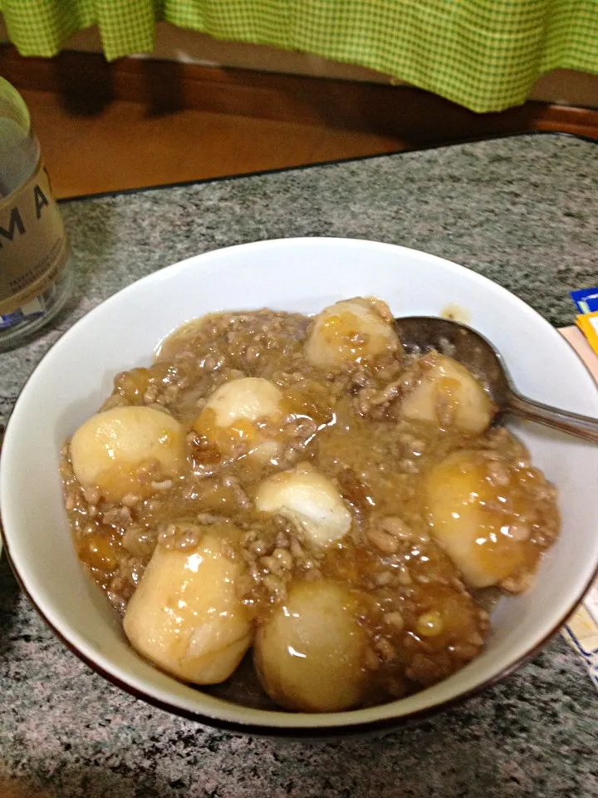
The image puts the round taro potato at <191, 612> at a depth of 252 mm.
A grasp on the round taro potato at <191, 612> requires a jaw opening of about 43 mm.
